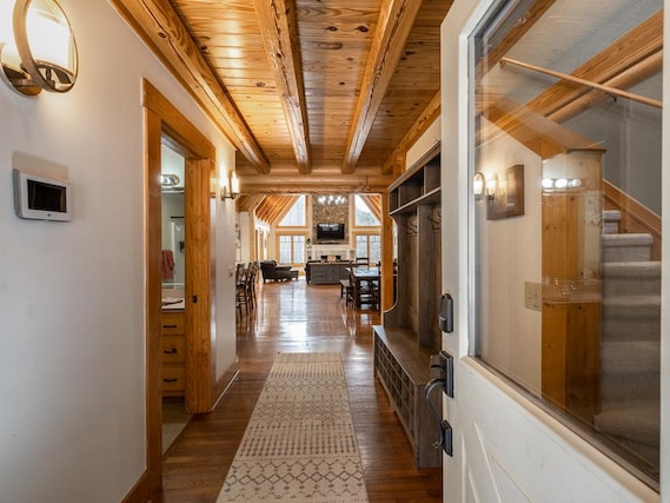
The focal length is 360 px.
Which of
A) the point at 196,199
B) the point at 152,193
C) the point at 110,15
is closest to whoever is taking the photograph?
the point at 110,15

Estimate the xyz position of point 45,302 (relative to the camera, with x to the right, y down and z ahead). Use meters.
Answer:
(-1.00, 0.18, 1.28)

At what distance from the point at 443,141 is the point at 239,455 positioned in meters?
2.30

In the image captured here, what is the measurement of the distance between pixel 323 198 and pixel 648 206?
52.9ft

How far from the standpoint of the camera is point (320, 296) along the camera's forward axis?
32.1 ft

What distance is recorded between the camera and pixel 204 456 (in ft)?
7.81

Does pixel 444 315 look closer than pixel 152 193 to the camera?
Yes

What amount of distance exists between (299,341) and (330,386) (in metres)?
1.74

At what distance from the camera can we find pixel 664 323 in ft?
1.49

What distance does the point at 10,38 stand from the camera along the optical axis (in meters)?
1.11

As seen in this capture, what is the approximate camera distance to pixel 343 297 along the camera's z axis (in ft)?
30.8

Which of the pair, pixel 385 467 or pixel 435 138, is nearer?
pixel 385 467

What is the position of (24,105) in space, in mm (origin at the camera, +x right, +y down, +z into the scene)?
(-999, -471, 1193)

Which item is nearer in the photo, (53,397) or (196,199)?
(53,397)

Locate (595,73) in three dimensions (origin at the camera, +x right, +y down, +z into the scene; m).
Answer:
(0.84, -0.57, 1.13)

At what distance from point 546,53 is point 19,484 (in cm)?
222

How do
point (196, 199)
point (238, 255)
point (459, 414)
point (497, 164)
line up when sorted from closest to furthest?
1. point (459, 414)
2. point (497, 164)
3. point (196, 199)
4. point (238, 255)

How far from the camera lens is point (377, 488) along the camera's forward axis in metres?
2.04

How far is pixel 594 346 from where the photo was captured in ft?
3.75

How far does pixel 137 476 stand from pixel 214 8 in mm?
2373

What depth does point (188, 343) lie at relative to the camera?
298cm

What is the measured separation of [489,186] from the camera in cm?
114

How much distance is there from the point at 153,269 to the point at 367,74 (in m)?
1.79
